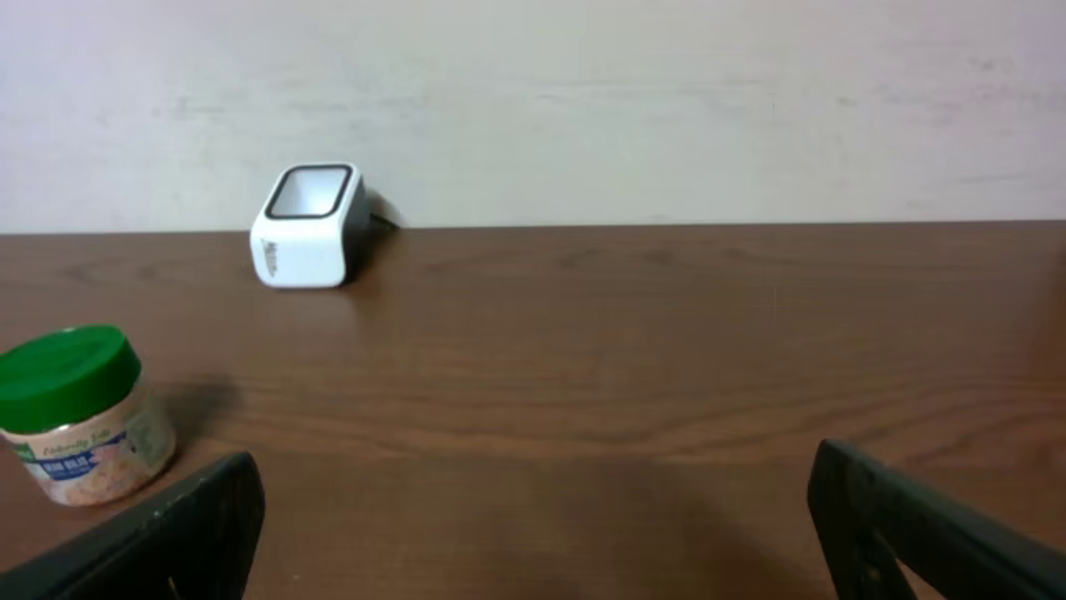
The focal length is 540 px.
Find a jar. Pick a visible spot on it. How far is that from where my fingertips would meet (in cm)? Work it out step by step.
Where the fingertips would meet: at (527, 496), depth ≈ 9.5 cm
Jar: at (87, 432), depth ≈ 27.8 cm
Forward = object depth − fingertip depth = 27.8 − 9.5 = 18.3 cm
Right of the fingertips ≈ -22.9 cm
Down from the fingertips ≈ 3.5 cm
Straight-line distance = √(forward² + right² + down²) = √(18.3² + (-22.9)² + 3.5²) = 29.5 cm
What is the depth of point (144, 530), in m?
0.07
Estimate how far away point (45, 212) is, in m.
0.66
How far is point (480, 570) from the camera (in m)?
0.26
